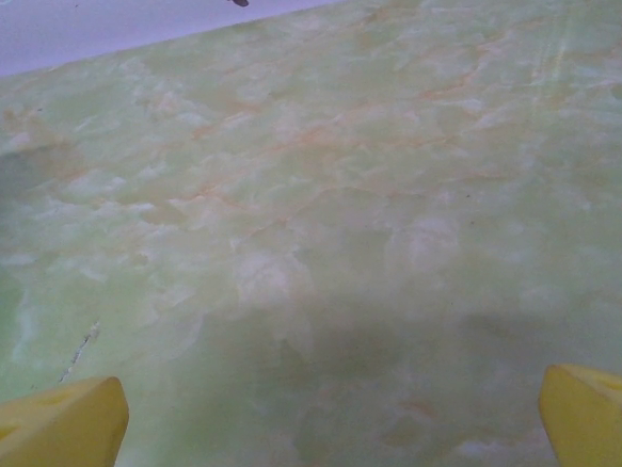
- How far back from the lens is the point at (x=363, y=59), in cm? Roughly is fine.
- 30 centimeters or so.
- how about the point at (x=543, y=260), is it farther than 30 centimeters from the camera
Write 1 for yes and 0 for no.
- 0
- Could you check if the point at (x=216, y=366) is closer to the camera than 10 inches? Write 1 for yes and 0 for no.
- 1
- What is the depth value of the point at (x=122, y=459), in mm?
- About 153 millimeters from the camera.
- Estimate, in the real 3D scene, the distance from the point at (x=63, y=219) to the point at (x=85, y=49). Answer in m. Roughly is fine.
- Roughly 0.26 meters.
